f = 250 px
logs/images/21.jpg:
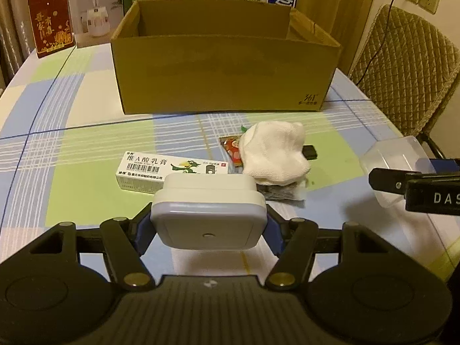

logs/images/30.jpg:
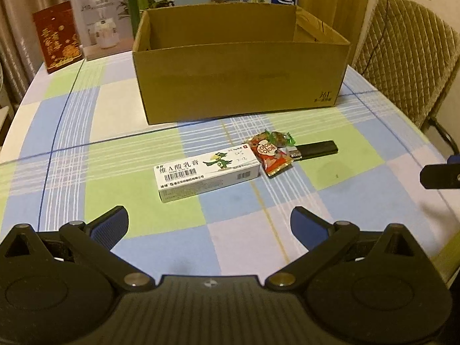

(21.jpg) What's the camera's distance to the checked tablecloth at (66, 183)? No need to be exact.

28 centimeters.

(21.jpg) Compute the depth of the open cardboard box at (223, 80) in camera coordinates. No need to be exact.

35 centimeters.

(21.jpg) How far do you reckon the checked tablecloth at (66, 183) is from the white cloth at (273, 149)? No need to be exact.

26 centimeters.

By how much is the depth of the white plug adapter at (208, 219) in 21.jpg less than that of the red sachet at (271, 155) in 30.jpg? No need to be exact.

21 centimeters.

